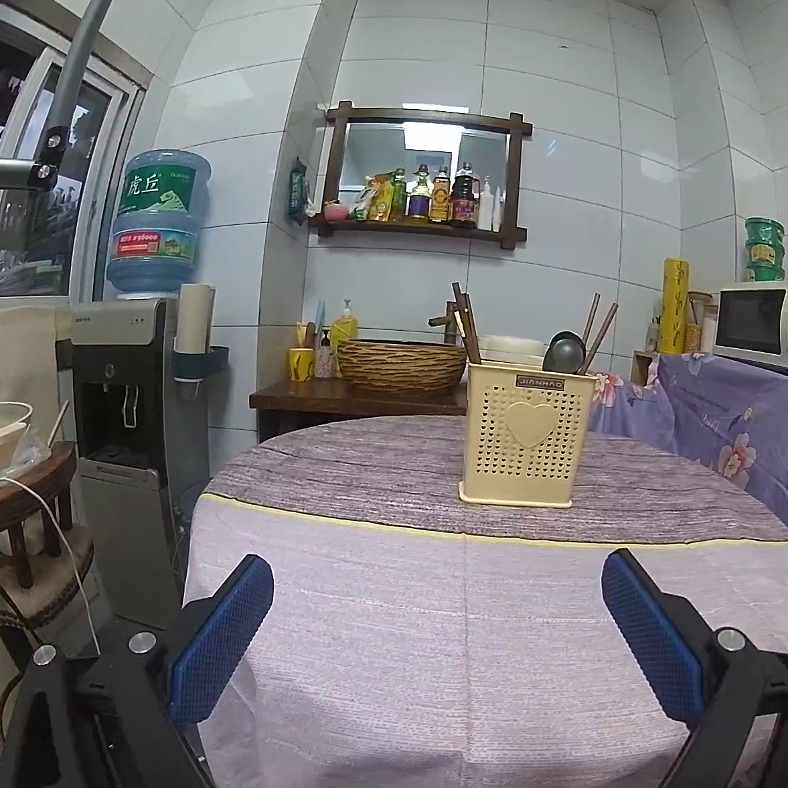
The cream perforated utensil holder at pixel [527, 419] is fixed in place; which horizontal direction should the microwave at pixel [769, 322] be shifted to reach it?
=> Left.
Does the cream perforated utensil holder at pixel [527, 419] come in wider than 6 cm?
=> Yes.
The microwave at pixel [769, 322] is the target. Does the cream perforated utensil holder at pixel [527, 419] need to go farther from the camera or closer to it to reach it? Answer with one word.
=> Farther.
